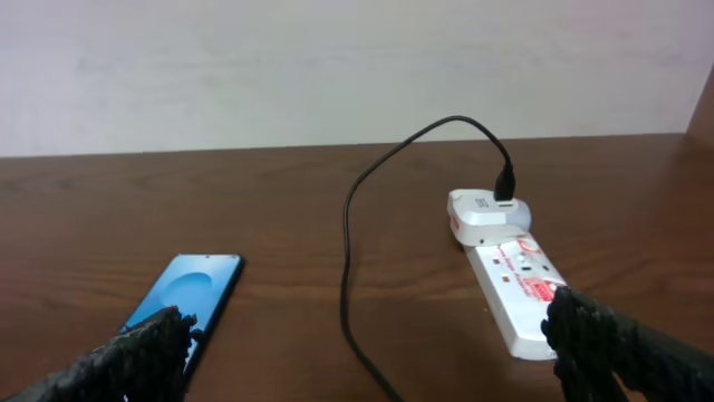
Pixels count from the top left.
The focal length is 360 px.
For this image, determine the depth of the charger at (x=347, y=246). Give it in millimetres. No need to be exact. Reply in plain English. The depth is 379 millimetres.
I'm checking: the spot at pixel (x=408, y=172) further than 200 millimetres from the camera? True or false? true
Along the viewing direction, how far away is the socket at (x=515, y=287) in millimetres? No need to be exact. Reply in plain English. Around 289 millimetres.
